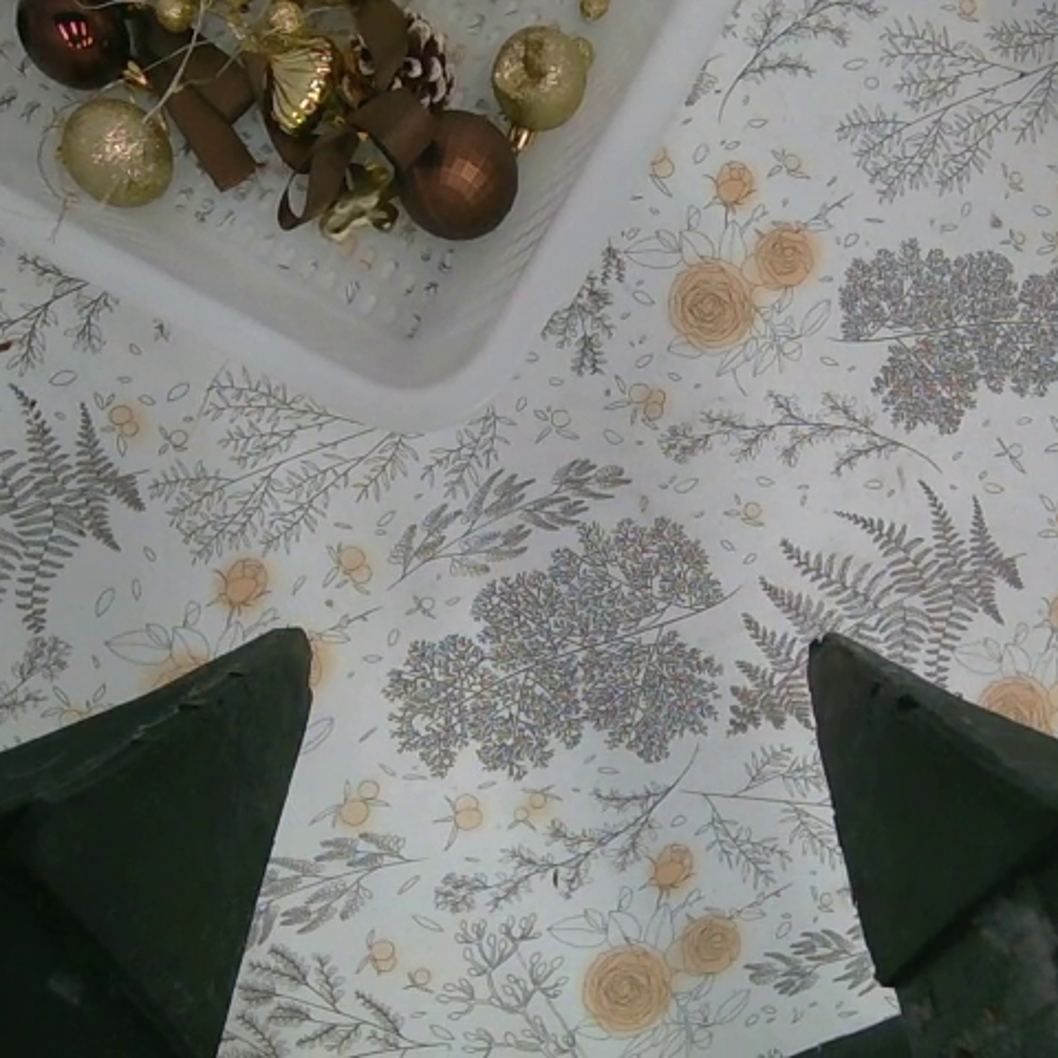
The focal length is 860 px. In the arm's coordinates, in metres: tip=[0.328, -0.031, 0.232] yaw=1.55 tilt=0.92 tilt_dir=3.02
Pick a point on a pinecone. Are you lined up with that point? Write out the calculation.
Pinecone: pixel (426, 71)
Spot straight below the gripper: (492, 603)
Gap right in the picture ~ -0.030 m
Gap up in the picture ~ 0.201 m
Picture right, in the arm's axes = (cos(yaw), sin(yaw)) = (cos(1.55), sin(1.55)) = (0.021, 1.000)
Picture up, in the arm's axes = (-sin(yaw), cos(yaw)) = (-1.000, 0.021)
Move = gap right * picture right + gap up * picture up = -0.030 * (0.021, 1.000) + 0.201 * (-1.000, 0.021) = (-0.202, -0.026) m
New position = tip + move = (0.328, -0.031) + (-0.202, -0.026) = (0.126, -0.057) m
Distance to move = sqrt((-0.202)**2 + (-0.026)**2) = 0.204 m
Lined up (within 0.02 m)? 0.204 >= 0.02, so no
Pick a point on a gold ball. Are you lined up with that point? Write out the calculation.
Gold ball: pixel (113, 148)
Spot straight below the gripper: (492, 603)
Gap right in the picture ~ -0.144 m
Gap up in the picture ~ 0.167 m
Picture right, in the arm's axes = (cos(yaw), sin(yaw)) = (cos(1.55), sin(1.55)) = (0.021, 1.000)
Picture up, in the arm's axes = (-sin(yaw), cos(yaw)) = (-1.000, 0.021)
Move = gap right * picture right + gap up * picture up = -0.144 * (0.021, 1.000) + 0.167 * (-1.000, 0.021) = (-0.170, -0.140) m
New position = tip + move = (0.328, -0.031) + (-0.170, -0.140) = (0.158, -0.171) m
Distance to move = sqrt((-0.170)**2 + (-0.140)**2) = 0.220 m
Lined up (within 0.02 m)? 0.220 >= 0.02, so no
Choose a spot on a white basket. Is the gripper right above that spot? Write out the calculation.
White basket: pixel (402, 331)
Spot straight below the gripper: (492, 603)
Gap right in the picture ~ -0.040 m
Gap up in the picture ~ 0.114 m
Picture right, in the arm's axes = (cos(yaw), sin(yaw)) = (cos(1.55), sin(1.55)) = (0.021, 1.000)
Picture up, in the arm's axes = (-sin(yaw), cos(yaw)) = (-1.000, 0.021)
Move = gap right * picture right + gap up * picture up = -0.040 * (0.021, 1.000) + 0.114 * (-1.000, 0.021) = (-0.115, -0.038) m
New position = tip + move = (0.328, -0.031) + (-0.115, -0.038) = (0.213, -0.069) m
Distance to move = sqrt((-0.115)**2 + (-0.038)**2) = 0.121 m
Lined up (within 0.02 m)? 0.121 >= 0.02, so no
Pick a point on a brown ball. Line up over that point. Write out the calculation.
Brown ball: pixel (461, 186)
Spot straight below the gripper: (492, 603)
Gap right in the picture ~ -0.016 m
Gap up in the picture ~ 0.156 m
Picture right, in the arm's axes = (cos(yaw), sin(yaw)) = (cos(1.55), sin(1.55)) = (0.021, 1.000)
Picture up, in the arm's axes = (-sin(yaw), cos(yaw)) = (-1.000, 0.021)
Move = gap right * picture right + gap up * picture up = -0.016 * (0.021, 1.000) + 0.156 * (-1.000, 0.021) = (-0.156, -0.013) m
New position = tip + move = (0.328, -0.031) + (-0.156, -0.013) = (0.172, -0.044) m
Distance to move = sqrt((-0.156)**2 + (-0.013)**2) = 0.157 m
Lined up already (within 0.02 m)? 0.157 >= 0.02, so no
